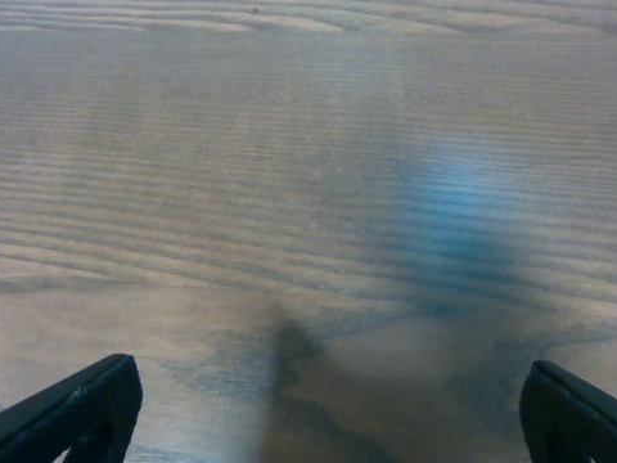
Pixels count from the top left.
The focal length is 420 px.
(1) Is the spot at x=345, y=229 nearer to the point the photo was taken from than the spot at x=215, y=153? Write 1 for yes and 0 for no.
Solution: 1
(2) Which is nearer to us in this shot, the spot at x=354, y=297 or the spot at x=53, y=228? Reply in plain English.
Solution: The spot at x=354, y=297 is the nearer one.
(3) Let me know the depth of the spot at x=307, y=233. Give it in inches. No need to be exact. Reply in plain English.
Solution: Roughly 8 in from the viewpoint.
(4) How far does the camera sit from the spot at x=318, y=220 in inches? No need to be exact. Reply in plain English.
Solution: Somewhere near 8 in.
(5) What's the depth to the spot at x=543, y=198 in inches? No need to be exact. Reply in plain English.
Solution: The spot at x=543, y=198 sits about 8 in away.
